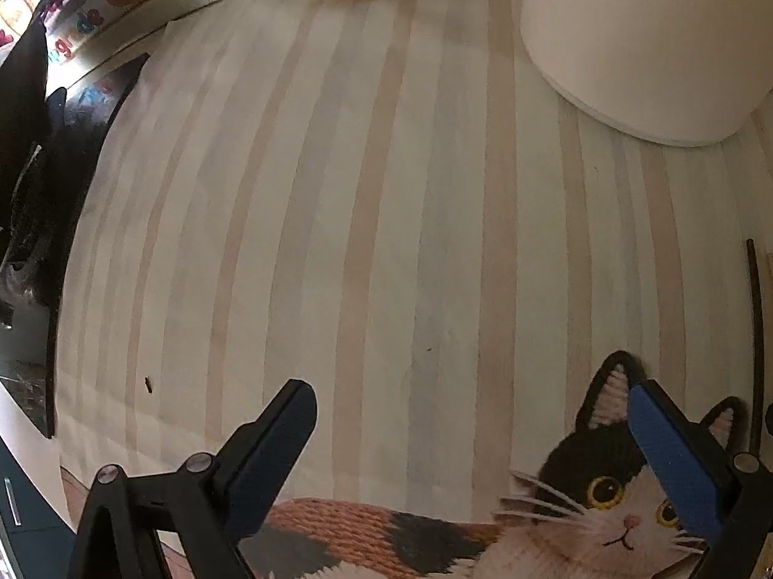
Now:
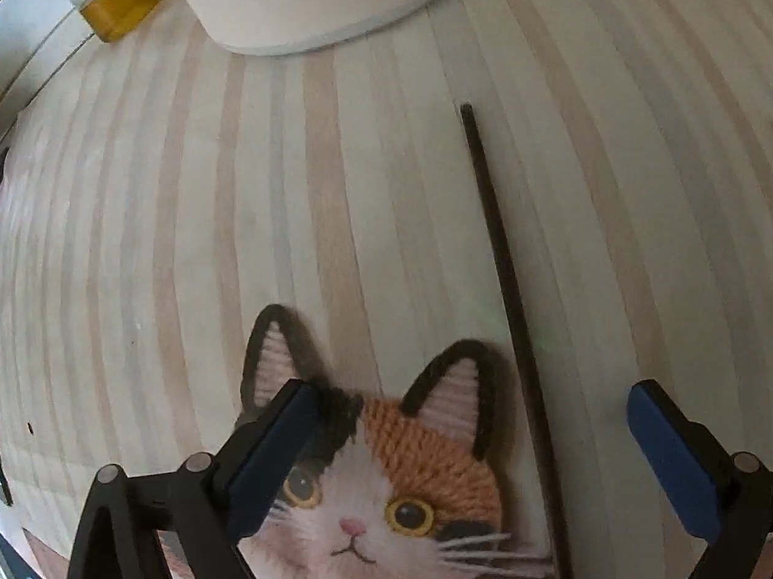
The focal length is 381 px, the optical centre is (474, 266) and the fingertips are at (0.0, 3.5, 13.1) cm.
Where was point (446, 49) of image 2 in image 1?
[736, 187]
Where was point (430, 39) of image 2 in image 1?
[726, 175]
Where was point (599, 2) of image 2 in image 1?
out of view
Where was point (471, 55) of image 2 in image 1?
[750, 199]
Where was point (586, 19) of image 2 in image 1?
out of view
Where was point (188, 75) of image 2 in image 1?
[507, 96]
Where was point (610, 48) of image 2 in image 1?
out of view
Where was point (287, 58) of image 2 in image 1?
[624, 137]
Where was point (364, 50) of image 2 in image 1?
[684, 164]
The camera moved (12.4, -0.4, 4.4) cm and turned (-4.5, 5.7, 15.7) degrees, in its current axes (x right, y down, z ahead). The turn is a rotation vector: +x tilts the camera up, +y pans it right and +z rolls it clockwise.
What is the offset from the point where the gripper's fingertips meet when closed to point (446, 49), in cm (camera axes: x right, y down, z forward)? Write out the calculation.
Match in image 1: (736, 187)
Lens distortion: too large to triangulate
Depth ~ 14.1 cm
Right of the camera ~ -1.2 cm
Down from the camera ~ -9.2 cm
Offset = (right, down, depth) - fingertips = (-1.2, -9.2, 14.1) - (0.0, 3.5, 13.1) = (-1.2, -12.7, 1.0) cm
Between the fingers? no
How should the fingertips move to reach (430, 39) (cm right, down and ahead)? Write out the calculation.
Match in image 1: (726, 175)
Lens distortion: too large to triangulate
Depth ~ 14.2 cm
Right of the camera ~ -1.9 cm
Down from the camera ~ -9.8 cm
Offset = (right, down, depth) - fingertips = (-1.9, -9.8, 14.2) - (0.0, 3.5, 13.1) = (-1.9, -13.3, 1.1) cm
Between the fingers? no
